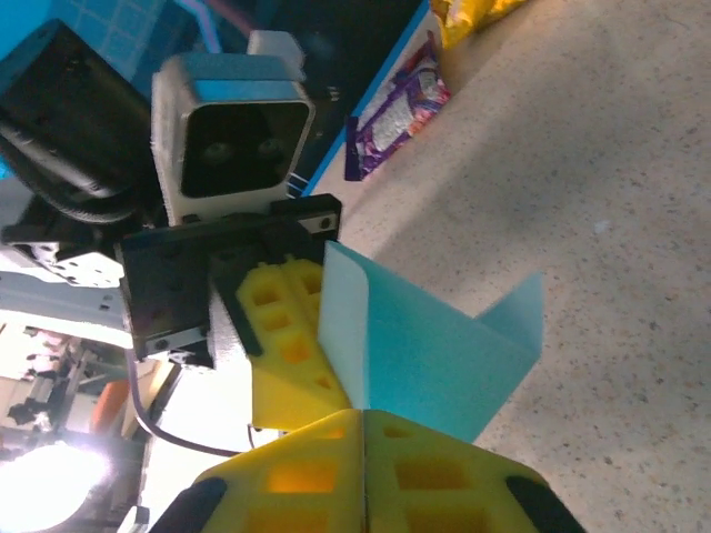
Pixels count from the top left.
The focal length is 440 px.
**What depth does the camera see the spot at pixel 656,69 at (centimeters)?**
Approximately 28.3 centimeters.

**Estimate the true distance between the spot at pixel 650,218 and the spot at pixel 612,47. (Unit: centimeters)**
Approximately 15.2 centimeters.

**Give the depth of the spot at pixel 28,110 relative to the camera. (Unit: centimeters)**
Approximately 17.4 centimeters.

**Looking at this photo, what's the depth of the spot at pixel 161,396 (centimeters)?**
Approximately 94.0 centimeters.

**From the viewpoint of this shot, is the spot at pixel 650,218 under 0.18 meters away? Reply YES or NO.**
NO.

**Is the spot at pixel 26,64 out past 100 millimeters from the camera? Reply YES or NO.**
YES.

